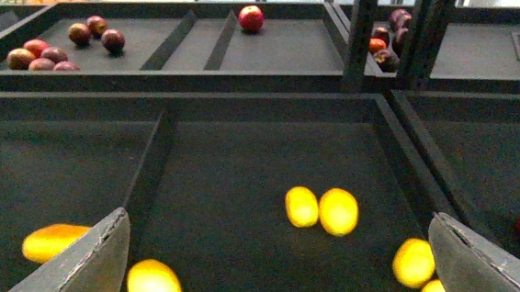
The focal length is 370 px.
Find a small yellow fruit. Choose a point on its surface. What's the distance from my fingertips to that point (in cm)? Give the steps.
Where the fingertips would meet: at (278, 224), depth: about 10.0 cm
Small yellow fruit: at (337, 207), depth: about 62.1 cm
Forward = object depth - fingertip depth = 62.1 - 10.0 = 52.1 cm
Right of the fingertips: about 14.2 cm
Down from the fingertips: about 8.8 cm
Distance = sqrt(forward^2 + right^2 + down^2) = sqrt(52.1^2 + 14.2^2 + 8.8^2) = 54.7 cm
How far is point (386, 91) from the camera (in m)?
0.92
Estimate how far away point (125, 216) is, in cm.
9.8
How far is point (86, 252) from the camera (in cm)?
7.9
